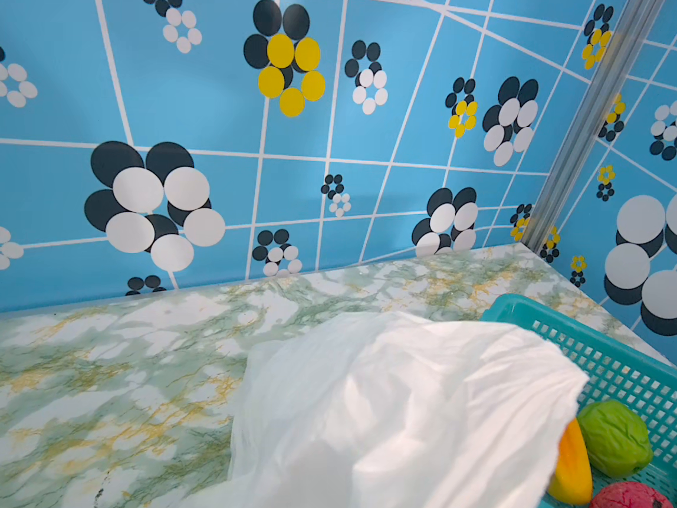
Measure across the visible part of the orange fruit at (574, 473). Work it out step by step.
Actual span: about 6.4 cm
Edges: (567, 503), (583, 439)
Span in pixels = sqrt((583 - 567)^2 + (503 - 439)^2) = 66 px
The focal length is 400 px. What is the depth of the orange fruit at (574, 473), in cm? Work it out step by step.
Depth = focal length * actual span / span in pixels = 400 * 6.4 / 66 = 38.8 cm
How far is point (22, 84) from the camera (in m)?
0.389
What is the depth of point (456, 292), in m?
0.666
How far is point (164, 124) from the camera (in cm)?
46.2
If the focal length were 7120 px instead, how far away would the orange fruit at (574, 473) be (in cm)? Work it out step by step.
Depth = focal length * actual span / span in pixels = 7120 * 6.4 / 66 = 690.4 cm
